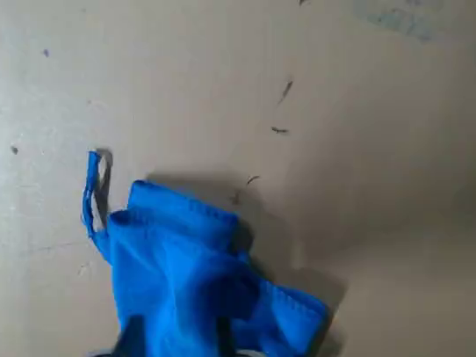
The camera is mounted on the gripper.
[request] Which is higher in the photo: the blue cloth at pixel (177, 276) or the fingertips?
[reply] the blue cloth at pixel (177, 276)
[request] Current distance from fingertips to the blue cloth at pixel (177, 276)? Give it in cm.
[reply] 2.5cm
